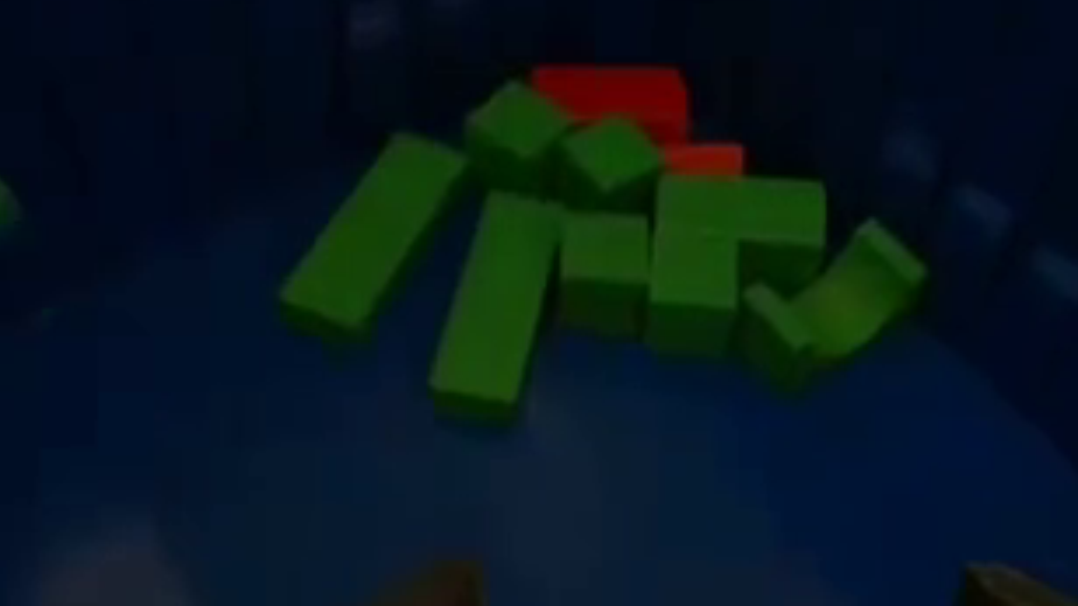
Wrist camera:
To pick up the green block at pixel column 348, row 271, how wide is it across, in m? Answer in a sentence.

The width across the green block at pixel column 348, row 271 works out to 0.032 meters.

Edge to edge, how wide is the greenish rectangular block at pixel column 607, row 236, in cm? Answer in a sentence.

The real-world width of the greenish rectangular block at pixel column 607, row 236 is close to 3.0 centimeters.

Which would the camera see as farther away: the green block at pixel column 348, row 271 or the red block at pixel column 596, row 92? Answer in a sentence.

Between the green block at pixel column 348, row 271 and the red block at pixel column 596, row 92, the object deeper in the scene is the red block.

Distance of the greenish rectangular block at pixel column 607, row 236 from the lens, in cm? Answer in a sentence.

Seen from the camera, the greenish rectangular block at pixel column 607, row 236 lies at a depth of 39.1 centimeters.

